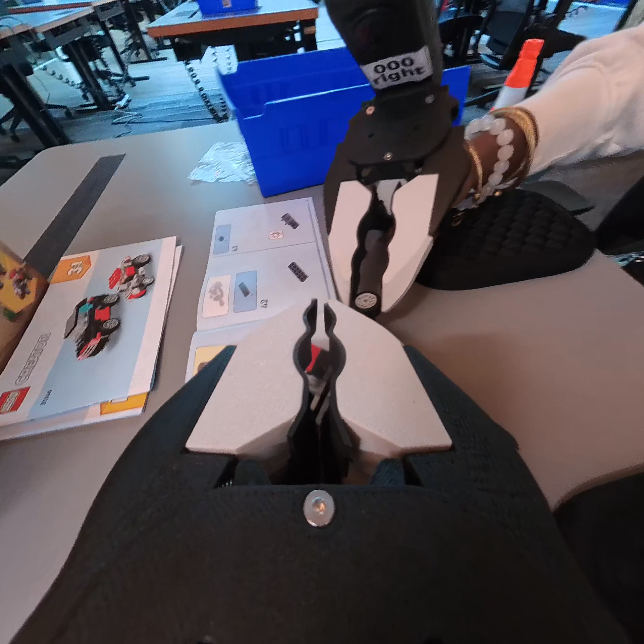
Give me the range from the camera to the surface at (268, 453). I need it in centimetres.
The depth is 6.7 cm.
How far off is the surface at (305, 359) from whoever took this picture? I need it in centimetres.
Maybe 10.1 cm.
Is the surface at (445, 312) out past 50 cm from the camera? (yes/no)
No.
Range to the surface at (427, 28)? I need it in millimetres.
The camera is 140 mm from the surface at (427, 28).
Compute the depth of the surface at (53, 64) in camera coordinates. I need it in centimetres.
Roughly 300.7 cm.
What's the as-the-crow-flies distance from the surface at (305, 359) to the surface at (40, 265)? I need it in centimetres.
About 39.0 cm apart.
